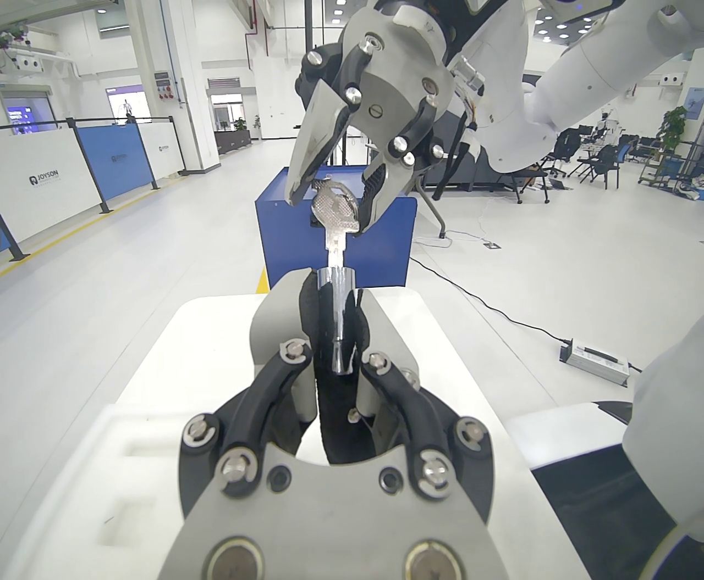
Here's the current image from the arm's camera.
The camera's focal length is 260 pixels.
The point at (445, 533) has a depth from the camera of 5 centimeters.
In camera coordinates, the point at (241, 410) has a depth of 7 centimeters.
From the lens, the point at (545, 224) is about 288 centimeters away.
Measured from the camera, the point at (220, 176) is 520 centimeters away.
